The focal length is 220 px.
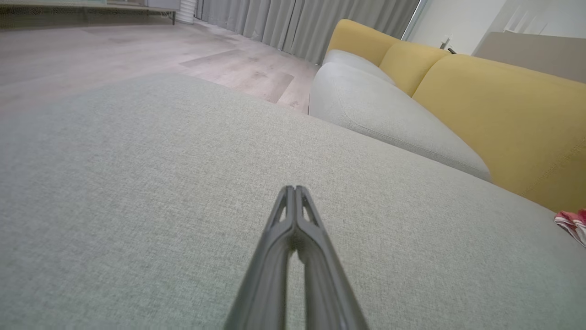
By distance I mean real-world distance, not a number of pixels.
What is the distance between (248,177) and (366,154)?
203 millimetres

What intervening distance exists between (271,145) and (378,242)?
164 mm

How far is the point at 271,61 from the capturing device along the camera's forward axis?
2464 mm

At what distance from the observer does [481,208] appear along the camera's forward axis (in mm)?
318

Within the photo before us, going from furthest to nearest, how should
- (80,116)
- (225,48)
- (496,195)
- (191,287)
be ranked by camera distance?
(225,48) → (496,195) → (80,116) → (191,287)

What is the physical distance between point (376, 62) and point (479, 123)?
1957 mm

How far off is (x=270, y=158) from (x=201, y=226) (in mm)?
115

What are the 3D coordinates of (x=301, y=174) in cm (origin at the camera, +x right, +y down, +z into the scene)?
(1.0, 0.0, 24.8)

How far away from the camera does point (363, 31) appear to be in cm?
243.0

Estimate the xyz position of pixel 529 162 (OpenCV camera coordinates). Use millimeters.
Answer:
(716, -37, 641)

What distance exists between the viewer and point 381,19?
299.0cm

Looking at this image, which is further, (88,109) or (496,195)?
(496,195)

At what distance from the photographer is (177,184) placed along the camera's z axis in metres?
0.189

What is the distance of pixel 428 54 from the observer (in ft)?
5.025

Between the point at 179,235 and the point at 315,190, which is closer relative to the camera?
the point at 179,235

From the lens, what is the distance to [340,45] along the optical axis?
2550mm

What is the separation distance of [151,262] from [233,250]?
5.2cm

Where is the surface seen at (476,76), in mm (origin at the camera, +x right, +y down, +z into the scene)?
(851, -457, 1001)

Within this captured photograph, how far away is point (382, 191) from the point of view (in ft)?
0.888

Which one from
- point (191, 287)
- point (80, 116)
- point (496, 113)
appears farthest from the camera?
point (496, 113)

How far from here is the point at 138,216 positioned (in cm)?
15.8

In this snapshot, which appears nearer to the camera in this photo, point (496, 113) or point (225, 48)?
point (496, 113)

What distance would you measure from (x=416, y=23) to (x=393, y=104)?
2780 millimetres
